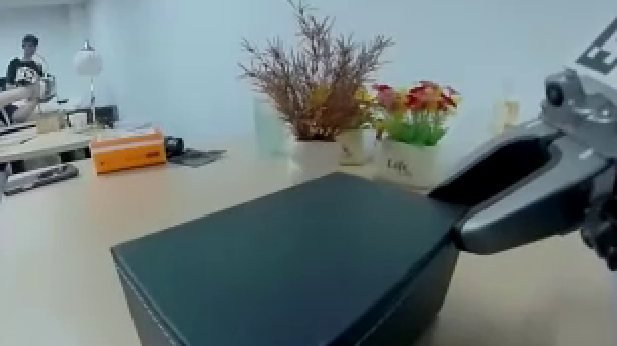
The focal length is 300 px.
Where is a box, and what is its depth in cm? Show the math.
Pixel: (138, 148)
Endpoints: (91, 154), (162, 145)
Span in pixels = sqrt((162 - 91)^2 + (154 - 145)^2) = 72 px
Real span ≈ 15.4 cm
Depth = focal length * real span / span in pixels = 300 * 15.4 / 72 = 64.2 cm
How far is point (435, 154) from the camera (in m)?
0.519
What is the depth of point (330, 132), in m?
0.495
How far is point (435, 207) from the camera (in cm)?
19.1
